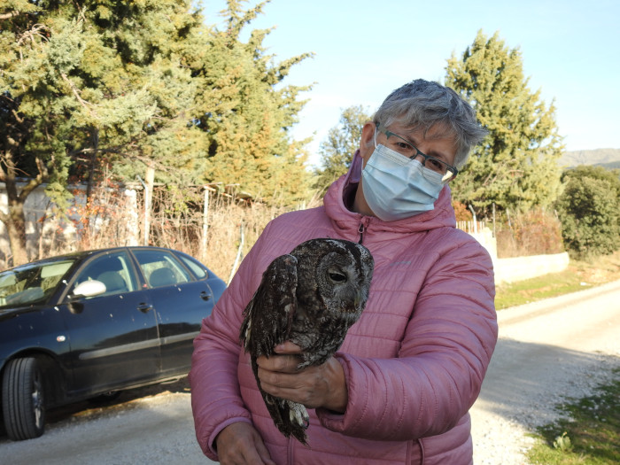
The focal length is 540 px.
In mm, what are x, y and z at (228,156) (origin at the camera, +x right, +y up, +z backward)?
(-3677, 3456, -24625)

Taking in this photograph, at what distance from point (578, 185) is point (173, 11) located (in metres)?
33.0

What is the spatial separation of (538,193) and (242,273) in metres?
38.8

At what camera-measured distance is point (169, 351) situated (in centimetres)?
733

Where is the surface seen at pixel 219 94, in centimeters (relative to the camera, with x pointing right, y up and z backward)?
(-396, 602, -2366)

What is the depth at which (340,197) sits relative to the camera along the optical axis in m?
2.40

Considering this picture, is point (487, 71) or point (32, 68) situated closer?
point (32, 68)

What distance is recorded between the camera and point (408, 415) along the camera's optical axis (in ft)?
5.27

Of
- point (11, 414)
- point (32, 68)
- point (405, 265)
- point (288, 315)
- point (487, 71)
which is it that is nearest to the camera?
point (288, 315)

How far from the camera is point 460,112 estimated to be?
2.25 metres

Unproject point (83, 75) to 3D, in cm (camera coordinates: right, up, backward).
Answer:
(-524, 363, -1257)

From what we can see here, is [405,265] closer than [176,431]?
Yes

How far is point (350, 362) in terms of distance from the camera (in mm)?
1611

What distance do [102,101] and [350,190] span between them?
11457 millimetres

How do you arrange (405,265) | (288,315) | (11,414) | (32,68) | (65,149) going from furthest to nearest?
(65,149) → (32,68) → (11,414) → (405,265) → (288,315)

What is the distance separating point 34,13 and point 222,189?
1049 centimetres

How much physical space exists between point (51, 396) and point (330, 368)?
19.3ft

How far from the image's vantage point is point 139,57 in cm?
1438

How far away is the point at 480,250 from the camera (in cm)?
208

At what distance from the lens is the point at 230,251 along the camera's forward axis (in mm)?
15617

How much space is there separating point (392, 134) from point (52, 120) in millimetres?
12254

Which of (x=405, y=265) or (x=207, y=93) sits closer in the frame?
(x=405, y=265)

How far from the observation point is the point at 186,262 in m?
8.23
